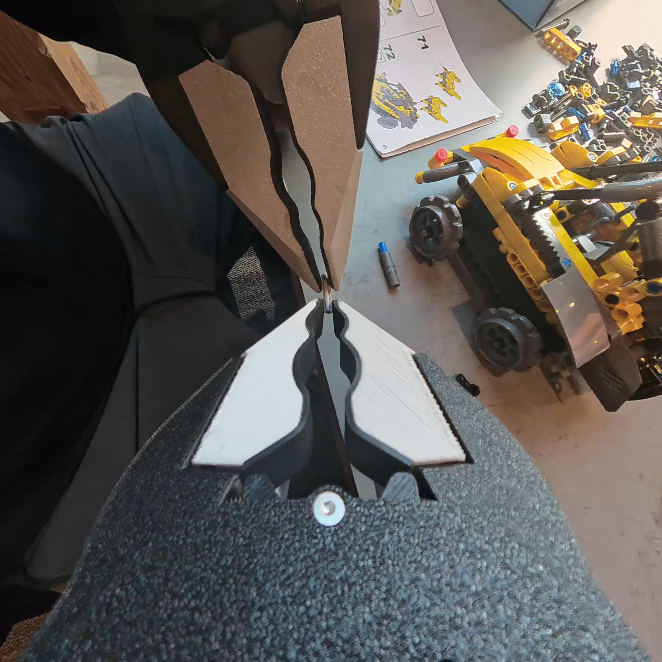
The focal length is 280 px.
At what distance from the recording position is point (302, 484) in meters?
0.155

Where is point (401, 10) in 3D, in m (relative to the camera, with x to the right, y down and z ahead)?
(0.061, -0.275, 0.238)

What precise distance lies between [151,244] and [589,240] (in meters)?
0.343

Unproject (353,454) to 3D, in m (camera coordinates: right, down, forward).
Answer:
(0.006, 0.033, 0.075)

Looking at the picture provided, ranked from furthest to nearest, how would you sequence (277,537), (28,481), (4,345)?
(28,481) > (4,345) > (277,537)

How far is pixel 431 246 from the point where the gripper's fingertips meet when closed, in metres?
0.082

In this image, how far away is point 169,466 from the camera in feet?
0.204

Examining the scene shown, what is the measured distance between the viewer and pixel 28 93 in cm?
66.4

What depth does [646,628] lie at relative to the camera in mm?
154

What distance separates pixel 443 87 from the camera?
0.785ft

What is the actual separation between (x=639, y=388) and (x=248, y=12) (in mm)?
250

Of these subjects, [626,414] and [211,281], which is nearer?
[626,414]

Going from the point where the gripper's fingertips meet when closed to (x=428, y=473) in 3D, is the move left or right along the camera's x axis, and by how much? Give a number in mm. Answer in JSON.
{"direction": "right", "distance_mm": 22}

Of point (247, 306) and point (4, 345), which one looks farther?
point (247, 306)

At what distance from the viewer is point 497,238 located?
6.55 inches

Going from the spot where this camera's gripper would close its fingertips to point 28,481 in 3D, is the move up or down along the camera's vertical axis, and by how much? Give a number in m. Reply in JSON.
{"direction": "down", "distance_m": 0.114}

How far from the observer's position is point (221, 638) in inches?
1.49

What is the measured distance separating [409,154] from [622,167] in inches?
4.99

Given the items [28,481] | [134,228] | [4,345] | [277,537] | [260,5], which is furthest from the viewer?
[134,228]

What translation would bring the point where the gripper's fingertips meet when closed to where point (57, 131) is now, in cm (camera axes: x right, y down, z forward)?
(-27.8, -18.9, 13.0)

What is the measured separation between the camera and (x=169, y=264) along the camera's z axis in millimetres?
275

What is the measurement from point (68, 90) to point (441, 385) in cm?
109.1

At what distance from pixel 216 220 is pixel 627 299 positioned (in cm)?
34.9

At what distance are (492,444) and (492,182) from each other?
0.151 metres

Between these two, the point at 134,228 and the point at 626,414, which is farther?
the point at 134,228

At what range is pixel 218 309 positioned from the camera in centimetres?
28.7

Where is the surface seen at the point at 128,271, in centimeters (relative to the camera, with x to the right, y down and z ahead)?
(-18.3, -5.4, 25.2)
